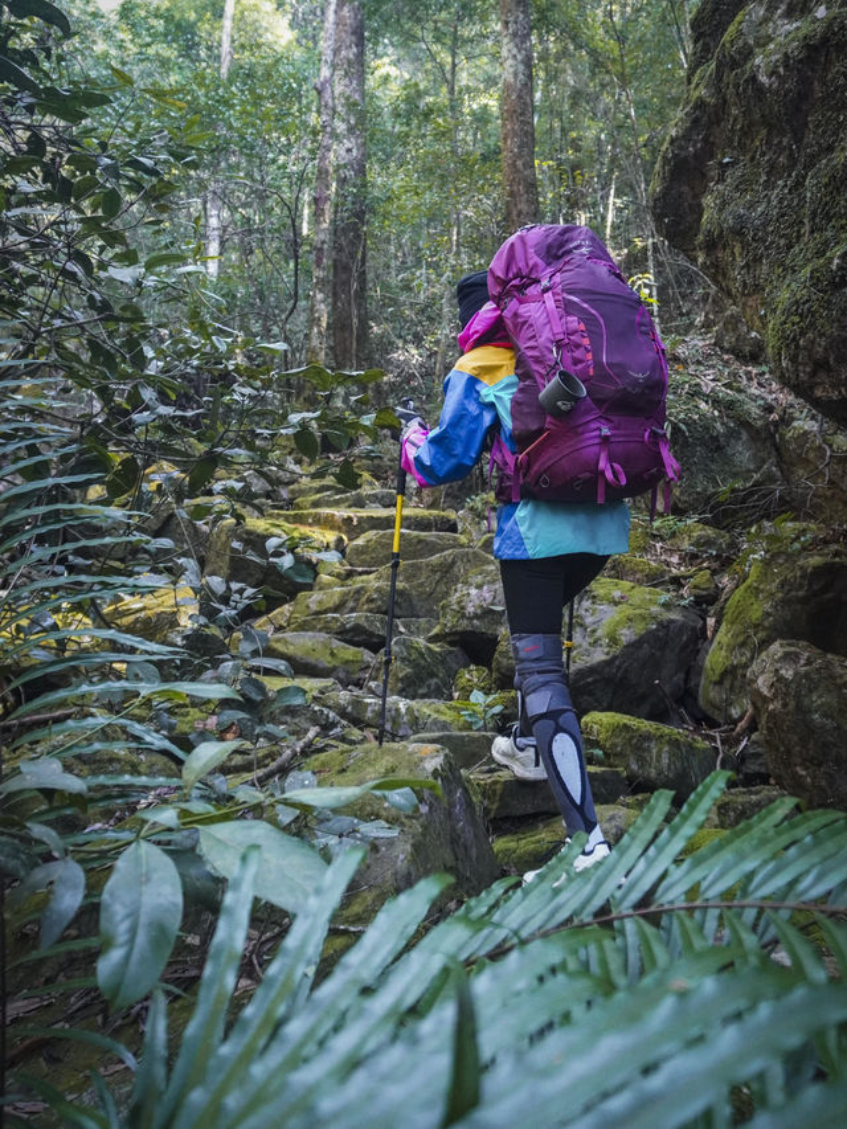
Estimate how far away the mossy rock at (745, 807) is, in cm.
328.9
